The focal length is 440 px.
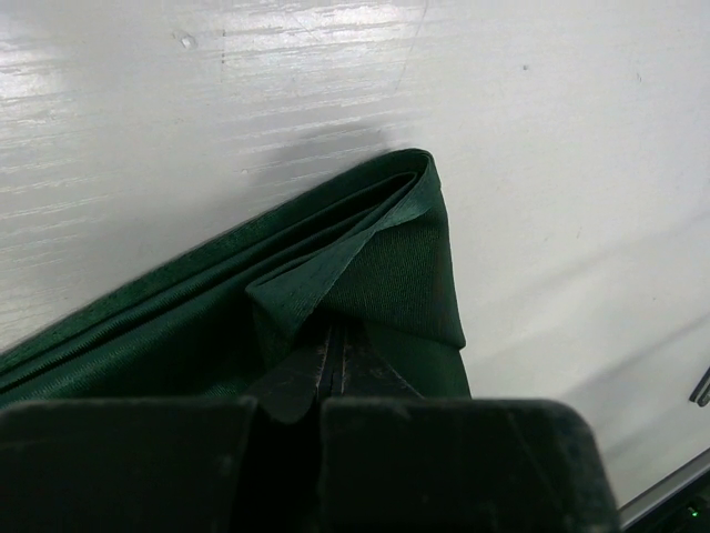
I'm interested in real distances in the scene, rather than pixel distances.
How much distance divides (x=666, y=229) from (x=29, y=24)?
272 millimetres

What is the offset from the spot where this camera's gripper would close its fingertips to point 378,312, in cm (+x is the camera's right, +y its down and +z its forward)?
(1.3, -0.2, 0.5)

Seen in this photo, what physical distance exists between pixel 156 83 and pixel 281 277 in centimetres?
6.1

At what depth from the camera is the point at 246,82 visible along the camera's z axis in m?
0.113

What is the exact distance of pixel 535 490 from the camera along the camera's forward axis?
30 mm

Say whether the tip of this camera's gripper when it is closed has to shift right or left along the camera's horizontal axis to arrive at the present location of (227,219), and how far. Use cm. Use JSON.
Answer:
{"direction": "left", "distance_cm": 3.2}

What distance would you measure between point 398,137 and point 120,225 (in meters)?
0.085

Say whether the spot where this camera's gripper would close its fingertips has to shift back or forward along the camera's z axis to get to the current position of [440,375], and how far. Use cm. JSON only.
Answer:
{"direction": "forward", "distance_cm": 3.6}

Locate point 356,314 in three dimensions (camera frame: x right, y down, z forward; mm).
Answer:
(0, 13, 140)

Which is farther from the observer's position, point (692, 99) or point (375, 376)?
point (692, 99)

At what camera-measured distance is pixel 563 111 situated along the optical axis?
0.164 metres

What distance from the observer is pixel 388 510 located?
0.029m

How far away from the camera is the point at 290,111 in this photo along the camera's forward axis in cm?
12.0

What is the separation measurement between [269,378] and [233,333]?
0.058m

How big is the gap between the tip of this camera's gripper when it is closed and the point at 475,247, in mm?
63

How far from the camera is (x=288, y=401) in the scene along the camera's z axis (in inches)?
2.92

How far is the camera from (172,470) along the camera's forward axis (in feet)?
0.100

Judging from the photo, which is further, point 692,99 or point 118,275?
point 692,99

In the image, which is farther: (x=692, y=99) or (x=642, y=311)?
(x=642, y=311)

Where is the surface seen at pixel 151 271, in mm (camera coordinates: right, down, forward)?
(-58, 0, 121)

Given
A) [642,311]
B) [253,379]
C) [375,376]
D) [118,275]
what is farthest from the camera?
[642,311]

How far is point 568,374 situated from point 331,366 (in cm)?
19.9

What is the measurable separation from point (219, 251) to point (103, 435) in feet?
0.327

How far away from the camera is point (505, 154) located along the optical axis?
0.526ft

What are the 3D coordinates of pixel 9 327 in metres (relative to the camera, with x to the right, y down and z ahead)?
(-0.090, 0.014, 0.111)

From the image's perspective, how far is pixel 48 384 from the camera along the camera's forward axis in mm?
120

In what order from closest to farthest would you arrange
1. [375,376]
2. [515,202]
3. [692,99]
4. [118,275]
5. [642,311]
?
[375,376], [118,275], [515,202], [692,99], [642,311]
